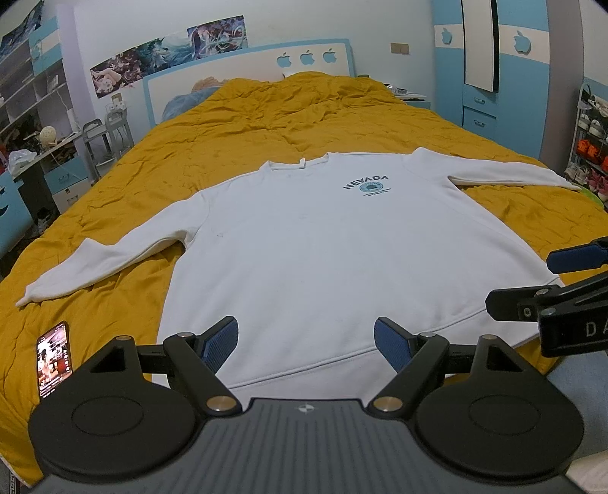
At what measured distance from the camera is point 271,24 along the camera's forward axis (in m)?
1.568

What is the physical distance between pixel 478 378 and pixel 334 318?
0.198 meters

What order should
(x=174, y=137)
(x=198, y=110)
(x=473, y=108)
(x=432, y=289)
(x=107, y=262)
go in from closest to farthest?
(x=432, y=289)
(x=107, y=262)
(x=174, y=137)
(x=198, y=110)
(x=473, y=108)

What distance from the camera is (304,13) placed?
1.548 metres

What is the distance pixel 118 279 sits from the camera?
1.182 feet

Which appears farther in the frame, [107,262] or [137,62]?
[137,62]

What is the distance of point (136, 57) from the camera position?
147.5 centimetres

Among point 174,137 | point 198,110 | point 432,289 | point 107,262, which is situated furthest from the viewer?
point 198,110

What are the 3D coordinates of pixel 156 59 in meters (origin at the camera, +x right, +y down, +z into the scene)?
(-1.136, -1.475, 1.539)

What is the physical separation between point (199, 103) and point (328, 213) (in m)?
1.448

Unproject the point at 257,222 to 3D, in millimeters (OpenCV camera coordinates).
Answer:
(-77, -50, 438)

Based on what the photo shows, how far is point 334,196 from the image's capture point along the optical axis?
0.501 metres

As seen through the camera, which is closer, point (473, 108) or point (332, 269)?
point (332, 269)

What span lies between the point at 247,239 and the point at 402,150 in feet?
1.679

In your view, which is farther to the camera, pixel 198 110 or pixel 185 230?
pixel 198 110

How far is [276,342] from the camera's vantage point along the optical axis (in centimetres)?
23.8

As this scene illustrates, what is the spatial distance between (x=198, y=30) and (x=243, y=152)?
1595mm

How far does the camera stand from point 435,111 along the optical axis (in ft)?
6.877

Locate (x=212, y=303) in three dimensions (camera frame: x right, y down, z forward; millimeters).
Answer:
(-97, 51, 275)

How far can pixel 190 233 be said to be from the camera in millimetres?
419

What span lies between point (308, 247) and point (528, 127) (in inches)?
69.86

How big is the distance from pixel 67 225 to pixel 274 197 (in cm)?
63.6

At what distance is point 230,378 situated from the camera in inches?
8.16
